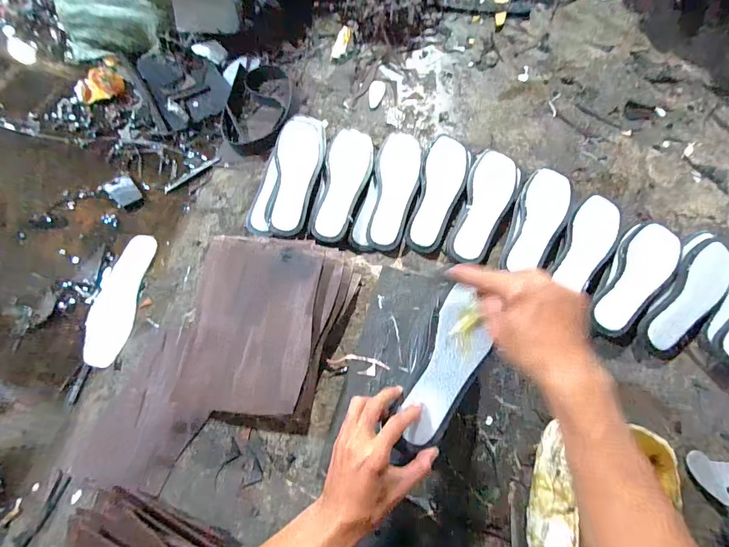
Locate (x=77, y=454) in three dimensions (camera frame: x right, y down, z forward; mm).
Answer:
(-444, 280, 551)

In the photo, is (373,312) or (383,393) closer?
(383,393)

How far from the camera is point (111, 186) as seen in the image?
0.728m

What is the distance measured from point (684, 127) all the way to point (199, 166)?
41.03 inches

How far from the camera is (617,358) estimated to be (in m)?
0.595

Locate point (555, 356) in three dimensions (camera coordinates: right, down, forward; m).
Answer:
(0.162, 0.070, 0.301)

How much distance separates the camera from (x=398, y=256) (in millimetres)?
656

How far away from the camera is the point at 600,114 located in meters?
0.777

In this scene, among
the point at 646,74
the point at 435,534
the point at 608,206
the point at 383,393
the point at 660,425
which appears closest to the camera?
the point at 383,393

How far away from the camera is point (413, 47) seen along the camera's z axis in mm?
815

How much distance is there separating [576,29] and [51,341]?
130.9cm

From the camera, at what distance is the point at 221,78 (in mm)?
821

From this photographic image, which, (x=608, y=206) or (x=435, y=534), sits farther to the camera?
(x=608, y=206)

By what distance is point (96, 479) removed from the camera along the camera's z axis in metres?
0.521

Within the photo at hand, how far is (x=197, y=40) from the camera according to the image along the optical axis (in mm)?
830

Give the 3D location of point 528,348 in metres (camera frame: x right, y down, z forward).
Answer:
(0.146, 0.066, 0.316)

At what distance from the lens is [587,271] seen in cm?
60.5

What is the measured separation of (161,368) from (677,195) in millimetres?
1010

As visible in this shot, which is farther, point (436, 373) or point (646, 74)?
point (646, 74)

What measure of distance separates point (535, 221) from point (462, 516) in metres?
0.486

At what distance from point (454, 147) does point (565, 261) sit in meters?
0.289

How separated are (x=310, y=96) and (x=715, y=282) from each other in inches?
32.53

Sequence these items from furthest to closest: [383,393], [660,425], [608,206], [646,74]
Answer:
[646,74] → [608,206] → [660,425] → [383,393]
